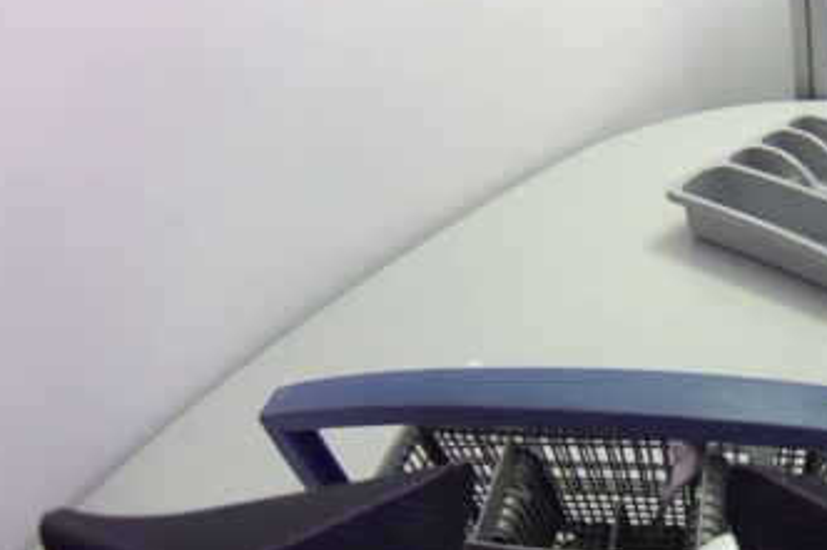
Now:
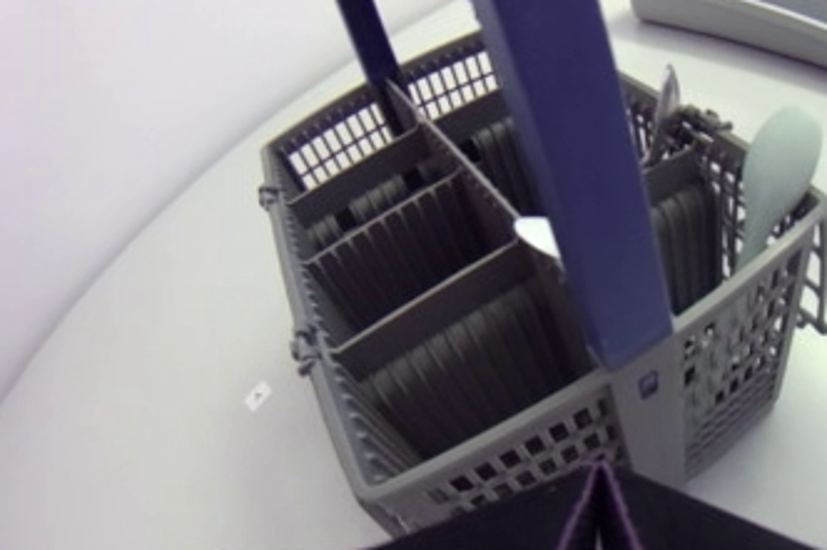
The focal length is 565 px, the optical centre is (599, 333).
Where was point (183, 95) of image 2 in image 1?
[260, 267]
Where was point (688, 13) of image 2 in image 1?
[739, 238]
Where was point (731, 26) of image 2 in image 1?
[779, 257]
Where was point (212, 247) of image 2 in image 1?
hidden
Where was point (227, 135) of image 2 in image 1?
[302, 308]
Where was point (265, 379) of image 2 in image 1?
out of view
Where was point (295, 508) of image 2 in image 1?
out of view
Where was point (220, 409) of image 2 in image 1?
out of view
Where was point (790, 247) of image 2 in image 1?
out of view
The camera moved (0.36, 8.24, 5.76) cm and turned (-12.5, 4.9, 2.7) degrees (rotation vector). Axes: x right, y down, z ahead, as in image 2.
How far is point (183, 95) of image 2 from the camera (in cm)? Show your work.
Same point in image 1: (260, 267)
Lens distortion: too large to triangulate
Depth ≈ 45.3 cm
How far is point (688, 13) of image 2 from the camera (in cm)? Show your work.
Same point in image 1: (739, 238)
Lens distortion: too large to triangulate
Depth ≈ 45.4 cm
